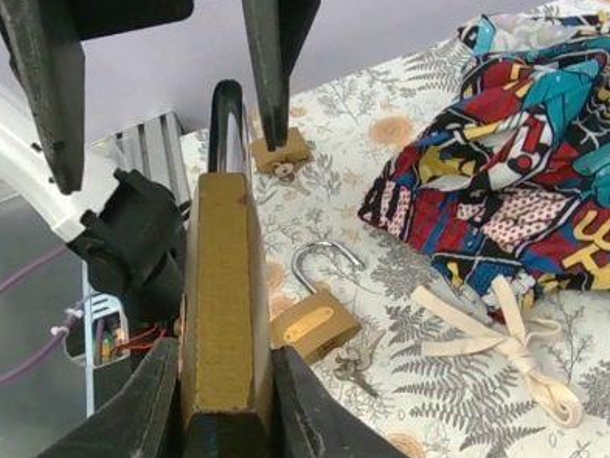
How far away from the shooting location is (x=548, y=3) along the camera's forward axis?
2.675 ft

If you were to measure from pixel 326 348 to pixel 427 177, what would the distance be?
0.591ft

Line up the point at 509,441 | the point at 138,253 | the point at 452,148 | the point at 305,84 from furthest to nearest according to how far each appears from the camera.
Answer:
the point at 305,84 > the point at 452,148 > the point at 138,253 > the point at 509,441

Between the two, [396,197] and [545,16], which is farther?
[545,16]

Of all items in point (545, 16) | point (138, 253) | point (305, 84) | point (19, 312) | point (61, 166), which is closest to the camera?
point (61, 166)

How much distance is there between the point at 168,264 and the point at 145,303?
0.040m

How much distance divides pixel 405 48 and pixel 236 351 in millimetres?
827

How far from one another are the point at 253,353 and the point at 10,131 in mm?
447

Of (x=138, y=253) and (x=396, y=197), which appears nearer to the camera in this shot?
(x=138, y=253)

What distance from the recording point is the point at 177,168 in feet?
2.544

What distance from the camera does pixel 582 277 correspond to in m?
0.533

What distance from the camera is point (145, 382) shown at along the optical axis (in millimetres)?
109

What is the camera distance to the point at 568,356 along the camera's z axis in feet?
1.705

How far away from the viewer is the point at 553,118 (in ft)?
1.826

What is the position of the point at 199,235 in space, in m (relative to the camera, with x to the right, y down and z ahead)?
(-0.018, 0.001, 0.113)

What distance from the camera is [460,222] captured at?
1.935ft

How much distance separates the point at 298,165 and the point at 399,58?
0.636ft

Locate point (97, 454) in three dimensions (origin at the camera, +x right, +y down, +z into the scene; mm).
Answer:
(-26, 28, 79)

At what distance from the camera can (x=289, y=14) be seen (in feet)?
0.665

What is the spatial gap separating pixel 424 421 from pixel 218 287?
43.8 centimetres

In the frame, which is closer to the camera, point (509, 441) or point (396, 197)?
point (509, 441)

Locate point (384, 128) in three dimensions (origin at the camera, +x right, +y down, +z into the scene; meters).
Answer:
(0.082, -0.107, 0.740)

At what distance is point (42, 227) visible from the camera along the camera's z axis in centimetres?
76.1
